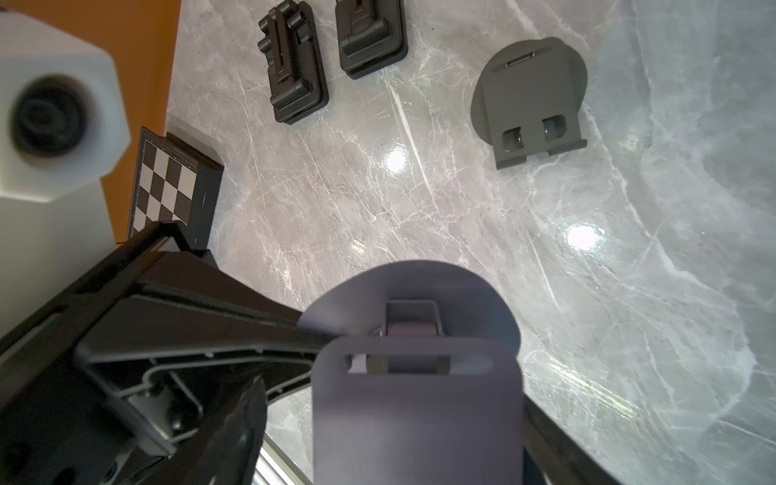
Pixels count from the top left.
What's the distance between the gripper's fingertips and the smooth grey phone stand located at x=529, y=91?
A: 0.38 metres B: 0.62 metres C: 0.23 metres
C
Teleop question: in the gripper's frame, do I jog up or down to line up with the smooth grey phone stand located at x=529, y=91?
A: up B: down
A
